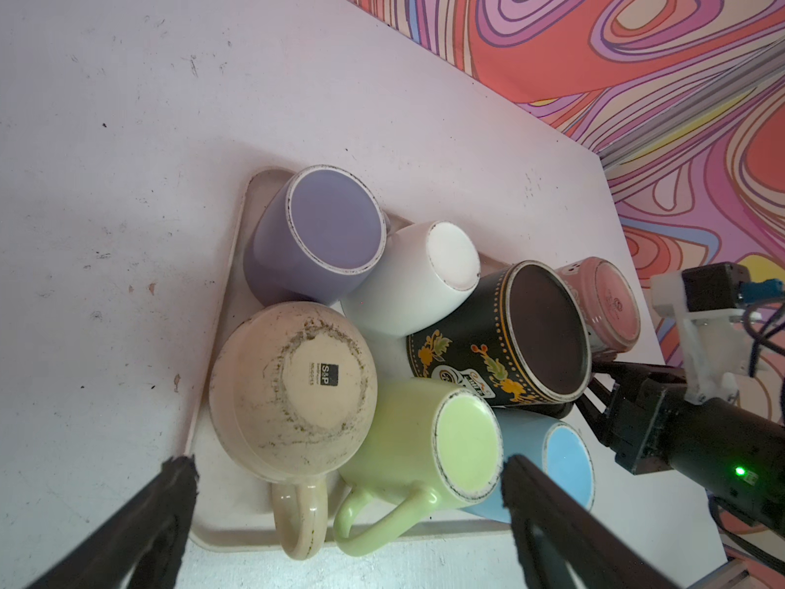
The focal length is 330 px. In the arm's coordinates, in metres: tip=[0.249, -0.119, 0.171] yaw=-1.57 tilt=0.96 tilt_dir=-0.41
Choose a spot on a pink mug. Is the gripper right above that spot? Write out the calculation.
Pink mug: pixel (605, 304)
Spot straight below the gripper: (262, 459)
Gap right in the picture ≈ 0.281 m
Gap up in the picture ≈ 0.107 m
Picture right, in the arm's axes = (cos(yaw), sin(yaw)) = (cos(-1.57), sin(-1.57)) = (0.001, -1.000)
Picture up, in the arm's axes = (-sin(yaw), cos(yaw)) = (1.000, 0.001)
Move = gap right × picture right + gap up × picture up = 0.281 × (0.001, -1.000) + 0.107 × (1.000, 0.001) = (0.107, -0.281) m
New position = tip + move = (0.249, -0.119) + (0.107, -0.281) = (0.356, -0.400) m
Length of the move = √(0.107² + (-0.281)²) = 0.301 m
Lined up (within 0.02 m)? 0.301 ≥ 0.02, so no
